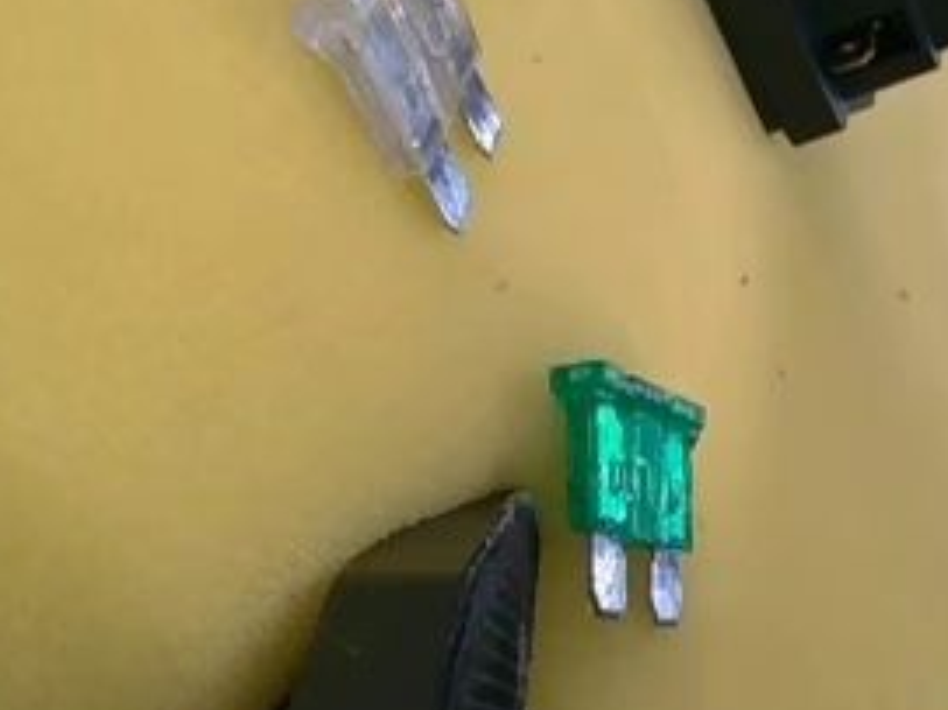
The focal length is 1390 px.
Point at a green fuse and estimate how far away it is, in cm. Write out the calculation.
Pixel: (631, 435)
Edge pixels: (603, 614), (630, 374)
Apparent size = √((630 − 603)² + (614 − 374)²) = 242 px
Actual size ≈ 2.0 cm
Depth = focal length × actual size / apparent size = 1390 × 2.0 / 242 = 11.5 cm
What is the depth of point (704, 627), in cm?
13.1
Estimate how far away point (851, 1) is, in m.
0.182
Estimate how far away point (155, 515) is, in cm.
7.6
